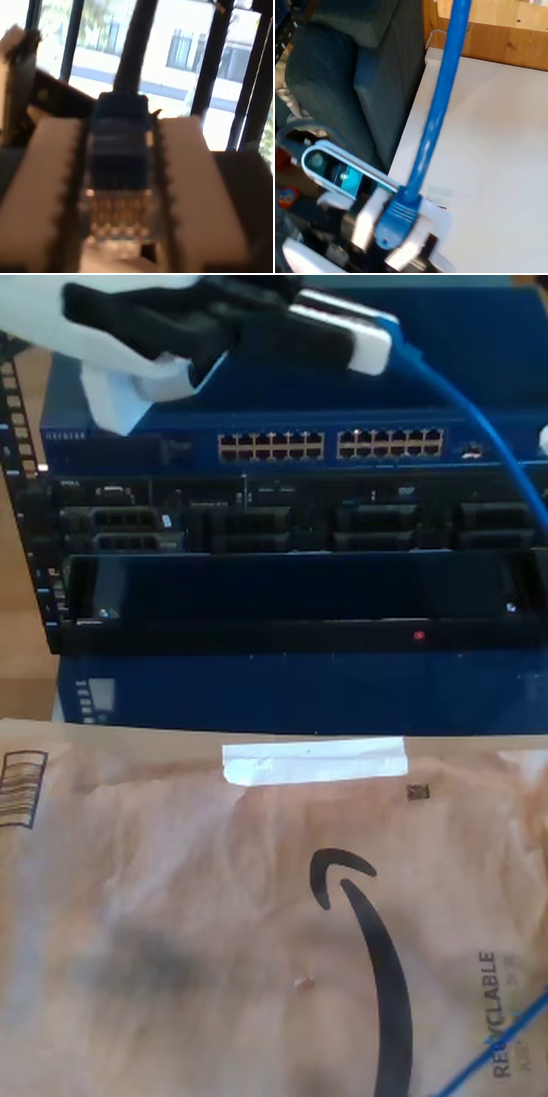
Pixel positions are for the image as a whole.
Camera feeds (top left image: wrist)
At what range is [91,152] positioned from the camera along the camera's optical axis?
0.106 meters

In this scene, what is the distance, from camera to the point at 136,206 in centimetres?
9.9

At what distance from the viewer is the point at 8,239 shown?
7.6cm

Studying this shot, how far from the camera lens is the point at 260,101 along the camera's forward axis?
2.179 meters

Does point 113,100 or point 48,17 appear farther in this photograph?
point 48,17

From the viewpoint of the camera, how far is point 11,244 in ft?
0.245

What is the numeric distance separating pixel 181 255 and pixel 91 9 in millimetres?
2731

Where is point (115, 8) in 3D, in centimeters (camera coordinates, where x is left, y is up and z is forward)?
(11.6, 68.8, 269.9)

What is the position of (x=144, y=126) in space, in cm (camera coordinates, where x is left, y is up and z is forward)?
(-0.2, 0.2, 11.6)

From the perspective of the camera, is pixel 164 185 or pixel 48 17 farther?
pixel 48 17

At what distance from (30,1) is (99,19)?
1.915ft

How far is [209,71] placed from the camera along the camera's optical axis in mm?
2178

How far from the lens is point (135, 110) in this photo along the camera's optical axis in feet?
0.406

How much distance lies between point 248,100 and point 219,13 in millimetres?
397

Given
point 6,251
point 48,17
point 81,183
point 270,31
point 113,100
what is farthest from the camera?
point 48,17

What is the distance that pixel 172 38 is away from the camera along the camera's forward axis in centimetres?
292.6

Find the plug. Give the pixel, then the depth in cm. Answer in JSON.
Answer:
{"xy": [120, 166], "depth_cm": 10.4}
